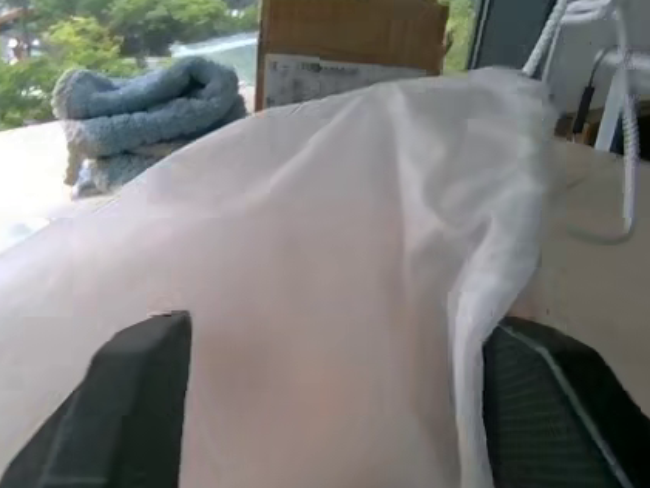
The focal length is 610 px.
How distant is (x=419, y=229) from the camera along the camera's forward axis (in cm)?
13.1

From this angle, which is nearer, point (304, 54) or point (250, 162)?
point (250, 162)

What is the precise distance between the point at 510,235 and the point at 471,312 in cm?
2.4

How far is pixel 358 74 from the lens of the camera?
452mm

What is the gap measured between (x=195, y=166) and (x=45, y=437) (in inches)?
3.77

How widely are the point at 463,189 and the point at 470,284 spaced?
3.7cm

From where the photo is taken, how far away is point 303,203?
0.473ft

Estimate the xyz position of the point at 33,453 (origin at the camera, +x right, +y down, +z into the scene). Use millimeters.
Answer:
(-31, 22, 62)

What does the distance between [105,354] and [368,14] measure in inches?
15.91

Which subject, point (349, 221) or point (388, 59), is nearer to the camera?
point (349, 221)

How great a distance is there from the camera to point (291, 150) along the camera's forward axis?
0.488 feet

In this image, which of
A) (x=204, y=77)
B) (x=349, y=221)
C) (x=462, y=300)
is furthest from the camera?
(x=204, y=77)

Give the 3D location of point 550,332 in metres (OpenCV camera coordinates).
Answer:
(0.030, 0.012, 0.085)

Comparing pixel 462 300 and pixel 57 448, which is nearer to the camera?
pixel 57 448

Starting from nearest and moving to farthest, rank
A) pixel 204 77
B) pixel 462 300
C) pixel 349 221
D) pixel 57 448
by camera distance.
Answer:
pixel 57 448 → pixel 462 300 → pixel 349 221 → pixel 204 77

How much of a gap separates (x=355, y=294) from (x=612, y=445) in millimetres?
67

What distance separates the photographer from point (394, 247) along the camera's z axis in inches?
5.17

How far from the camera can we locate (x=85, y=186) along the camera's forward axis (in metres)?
0.365

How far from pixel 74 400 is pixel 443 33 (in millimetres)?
429

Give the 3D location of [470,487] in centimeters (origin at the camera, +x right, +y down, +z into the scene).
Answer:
(2.2, 3.6, 9.0)

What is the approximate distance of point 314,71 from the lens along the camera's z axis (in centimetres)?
45.4

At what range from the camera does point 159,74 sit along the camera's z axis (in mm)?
375

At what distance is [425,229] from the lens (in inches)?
5.12
